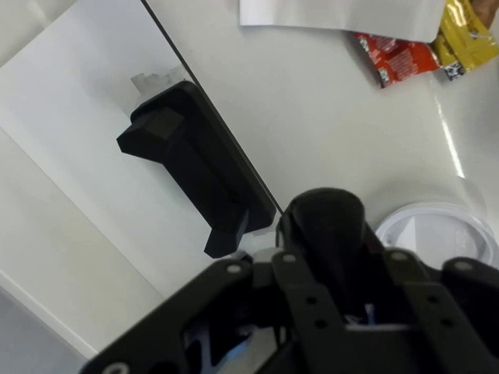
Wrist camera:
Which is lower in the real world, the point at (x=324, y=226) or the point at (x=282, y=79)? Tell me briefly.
The one that's lower is the point at (x=282, y=79).
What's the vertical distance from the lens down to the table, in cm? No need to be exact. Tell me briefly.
The camera is 26 centimeters above the table.
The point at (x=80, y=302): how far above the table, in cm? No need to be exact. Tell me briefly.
Relative to the table, the height of the point at (x=80, y=302) is 3 centimeters.
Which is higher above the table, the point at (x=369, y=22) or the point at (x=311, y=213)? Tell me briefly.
Of the point at (x=369, y=22) and the point at (x=311, y=213), the point at (x=311, y=213) is higher.
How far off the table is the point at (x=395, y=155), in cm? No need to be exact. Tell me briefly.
Relative to the table, the height of the point at (x=395, y=155) is 0 centimeters.
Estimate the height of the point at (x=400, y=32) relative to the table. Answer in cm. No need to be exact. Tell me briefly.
The point at (x=400, y=32) is 3 centimeters above the table.
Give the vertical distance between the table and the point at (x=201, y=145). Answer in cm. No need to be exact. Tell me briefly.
Measured up from the table, the point at (x=201, y=145) is at 2 centimeters.
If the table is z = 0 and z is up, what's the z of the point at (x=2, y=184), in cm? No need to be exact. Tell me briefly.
The point at (x=2, y=184) is 2 centimeters above the table.
